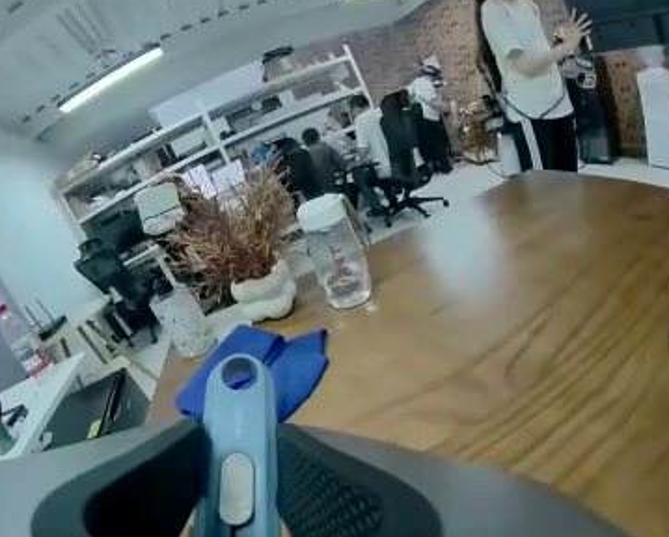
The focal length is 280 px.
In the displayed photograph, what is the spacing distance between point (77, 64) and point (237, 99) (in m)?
1.821

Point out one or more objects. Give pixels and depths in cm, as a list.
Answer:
- blue utility knife [228, 489]: 8.3 cm

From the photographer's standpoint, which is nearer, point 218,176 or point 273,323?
point 273,323

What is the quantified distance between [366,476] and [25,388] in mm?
922

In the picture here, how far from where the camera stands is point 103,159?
237.5 centimetres

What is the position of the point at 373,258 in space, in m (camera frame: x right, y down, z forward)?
(0.076, -0.020, 0.560)

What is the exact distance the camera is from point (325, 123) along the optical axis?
340.4 centimetres

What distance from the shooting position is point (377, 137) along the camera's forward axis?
2.446 m

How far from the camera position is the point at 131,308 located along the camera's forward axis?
206.0 cm

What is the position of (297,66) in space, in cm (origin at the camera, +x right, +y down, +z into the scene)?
(-30.3, -237.4, 295.0)

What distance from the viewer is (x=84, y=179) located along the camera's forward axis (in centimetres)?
226.9

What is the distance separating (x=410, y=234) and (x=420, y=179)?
7.086 feet

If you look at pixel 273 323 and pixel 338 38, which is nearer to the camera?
pixel 273 323

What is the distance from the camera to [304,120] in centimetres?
332.6

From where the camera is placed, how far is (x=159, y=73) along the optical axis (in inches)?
102.05

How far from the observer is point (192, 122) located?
2.717 m

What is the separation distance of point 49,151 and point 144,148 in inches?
58.08

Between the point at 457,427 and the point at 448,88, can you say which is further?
the point at 448,88
